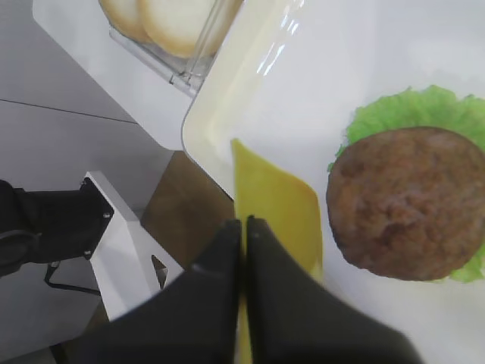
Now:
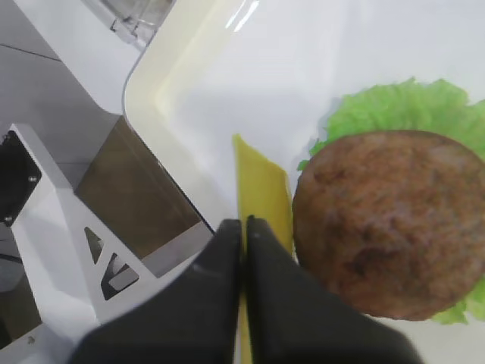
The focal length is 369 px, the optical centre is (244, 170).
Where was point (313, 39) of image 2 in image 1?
[329, 68]
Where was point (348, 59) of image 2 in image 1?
[359, 80]
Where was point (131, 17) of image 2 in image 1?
[185, 71]
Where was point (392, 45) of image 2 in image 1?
[392, 64]
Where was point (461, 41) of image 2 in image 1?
[447, 53]
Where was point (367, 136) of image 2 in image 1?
[378, 135]
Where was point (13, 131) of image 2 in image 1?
[88, 178]
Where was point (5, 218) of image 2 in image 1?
[85, 252]
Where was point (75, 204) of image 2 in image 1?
[142, 235]
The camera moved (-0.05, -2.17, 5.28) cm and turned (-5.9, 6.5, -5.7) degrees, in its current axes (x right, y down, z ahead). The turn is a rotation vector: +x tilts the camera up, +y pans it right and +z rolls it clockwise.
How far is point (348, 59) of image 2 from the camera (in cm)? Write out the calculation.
In image 1: (359, 80)
Lens distortion: small
With the camera's turn undone = (359, 80) rotated by (5.9, -6.5, 5.7) degrees = (327, 52)
Parallax in x = 327 - 348 = -21 px
Pixels from centre = 327 - 244 = 83 px
Depth = (focal length * move right - pixels from centre * move ahead) / parallax = (369 * (-0.05) - 83 * 5.28) / (-21) = (-18.45 - 438.24) / (-21) = -456.69 / (-21) = 21.7 cm
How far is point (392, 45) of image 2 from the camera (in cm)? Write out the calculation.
In image 1: (392, 64)
Lens distortion: small
With the camera's turn undone = (392, 64) rotated by (5.9, -6.5, 5.7) degrees = (361, 40)
Parallax in x = 361 - 392 = -31 px
Pixels from centre = 361 - 244 = 117 px
Depth = (focal length * move right - pixels from centre * move ahead) / parallax = (369 * (-0.05) - 117 * 5.28) / (-31) = (-18.45 - 617.76) / (-31) = -636.21 / (-31) = 20.5 cm
